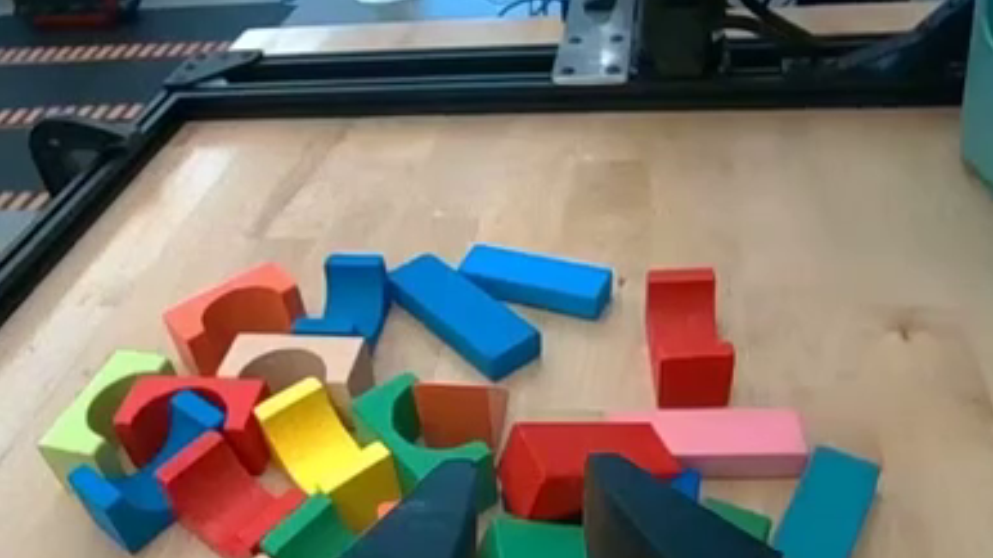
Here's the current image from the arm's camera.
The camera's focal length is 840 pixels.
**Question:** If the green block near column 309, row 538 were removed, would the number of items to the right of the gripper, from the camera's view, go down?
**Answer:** no

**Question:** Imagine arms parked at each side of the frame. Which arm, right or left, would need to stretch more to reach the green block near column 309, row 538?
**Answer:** right

